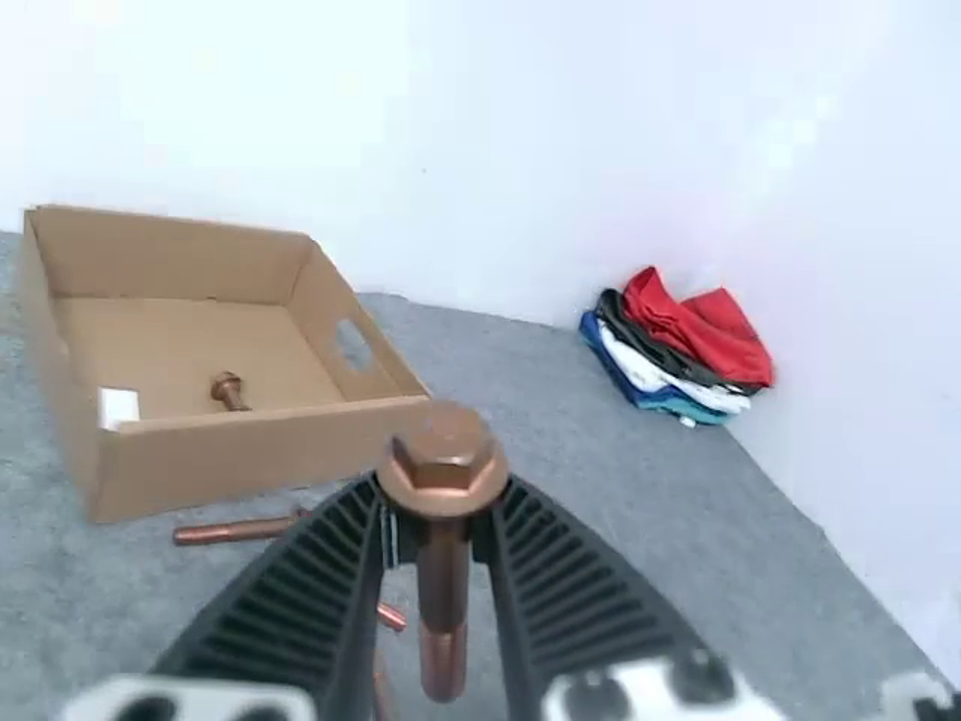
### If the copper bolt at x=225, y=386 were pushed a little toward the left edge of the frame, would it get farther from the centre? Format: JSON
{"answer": "yes"}

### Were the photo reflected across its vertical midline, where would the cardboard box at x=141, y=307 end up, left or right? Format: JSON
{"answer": "right"}

